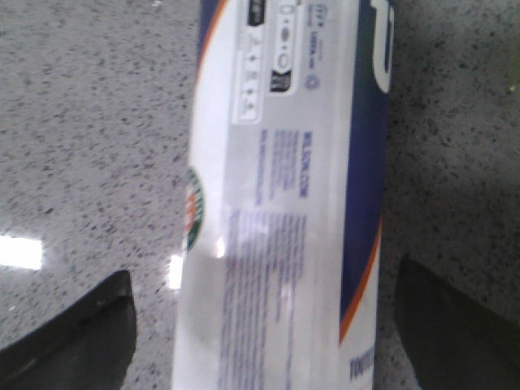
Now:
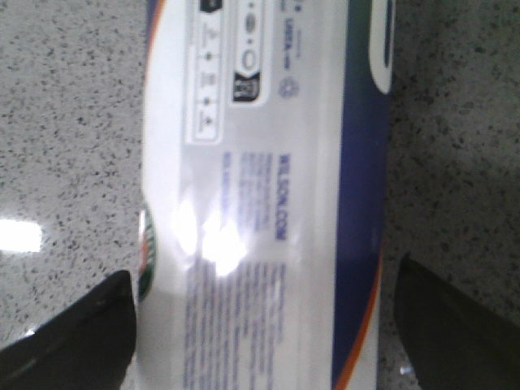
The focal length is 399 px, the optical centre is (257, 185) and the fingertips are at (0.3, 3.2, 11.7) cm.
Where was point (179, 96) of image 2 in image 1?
[227, 88]
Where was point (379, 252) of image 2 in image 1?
[379, 215]
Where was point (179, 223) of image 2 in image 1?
[225, 183]
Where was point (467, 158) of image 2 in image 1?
[453, 154]
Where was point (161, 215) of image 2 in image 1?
[208, 181]
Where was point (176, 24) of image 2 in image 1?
[227, 35]
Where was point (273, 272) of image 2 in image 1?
[297, 222]
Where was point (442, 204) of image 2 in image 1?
[433, 193]
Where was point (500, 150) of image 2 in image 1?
[480, 148]
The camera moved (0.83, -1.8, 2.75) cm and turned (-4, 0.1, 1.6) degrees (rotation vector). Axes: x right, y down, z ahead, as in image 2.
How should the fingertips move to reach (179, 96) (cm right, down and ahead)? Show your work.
Match in image 1: (227, 88)
Lens distortion: small
With the camera's turn undone = (227, 88) rotated by (4, -0.1, -1.6) degrees = (223, 59)
Shift in x = 223 - 179 = 44 px
Pixels from centre = 223 - 257 = -34 px
Depth = (focal length * move right - pixels from centre * move ahead) / shift = (399 * 0.83 - (-34) * 2.75) / 44 = (331.17 - (-93.5)) / 44 = 424.67 / 44 = 9.7 cm
Right of the camera = (x - centre x) * depth / focal length = (179 - 257) * 9.7 / 399 = -1.9 cm
Down from the camera = (y - centre y) * depth / focal length = (96 - 185) * 9.7 / 399 = -2.2 cm
Offset = (right, down, depth) - fingertips = (-1.9, -2.2, 9.7) - (0.3, 3.2, 11.7) = (-2.2, -5.4, -2.0) cm
Would closing now pinch that exact spot? no
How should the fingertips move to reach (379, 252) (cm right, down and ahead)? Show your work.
Match in image 1: (379, 215)
Lens distortion: small
With the camera's turn undone = (379, 215) rotated by (4, -0.1, -1.6) degrees = (378, 184)
Shift in y = 184 - 252 = -68 px
Pixels from centre = 184 - 185 = -1 px
Depth = (focal length * move down - pixels from centre * move ahead) / shift = (399 * (-1.8) - (-1) * 2.75) / (-68) = (-718.2 - (-2.75)) / (-68) = -715.45 / (-68) = 10.5 cm
Right of the camera = (x - centre x) * depth / focal length = (379 - 257) * 10.5 / 399 = 3.2 cm
Down from the camera = (y - centre y) * depth / focal length = (252 - 185) * 10.5 / 399 = 1.8 cm
Offset = (right, down, depth) - fingertips = (3.2, 1.8, 10.5) - (0.3, 3.2, 11.7) = (2.9, -1.4, -1.2) cm
Would closing now pinch that exact spot? maybe
